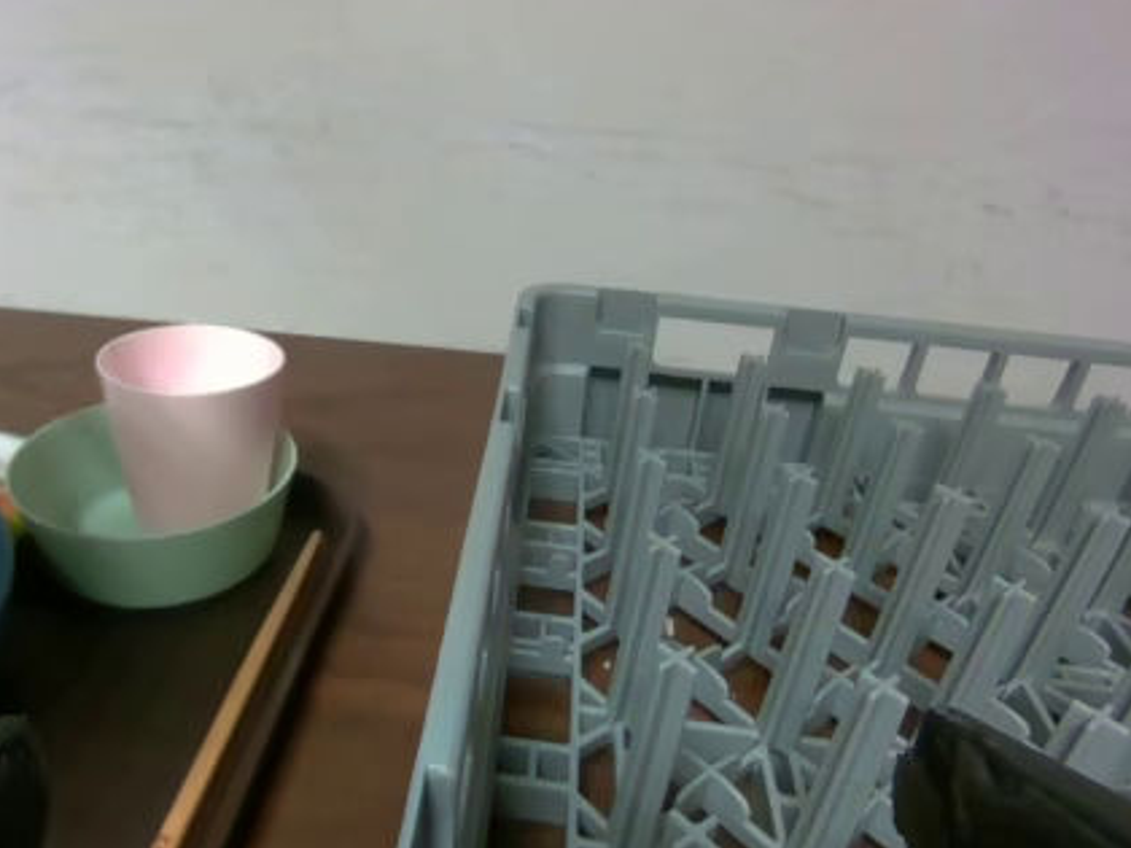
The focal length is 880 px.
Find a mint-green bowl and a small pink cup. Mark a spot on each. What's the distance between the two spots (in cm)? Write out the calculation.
Mint-green bowl: at (133, 569), depth ≈ 33.4 cm
Small pink cup: at (181, 437), depth ≈ 34.1 cm
Gap in the image plane ≈ 5.3 cm
Depth gap = 34.1 − 33.4 = 0.7 cm
Straight-line distance = √(gap in the image plane² + depth gap²) = √(5.3² + 0.7²) = 5.3 cm
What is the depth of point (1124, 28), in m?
0.472
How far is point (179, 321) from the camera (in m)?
0.626
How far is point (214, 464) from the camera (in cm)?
35.2
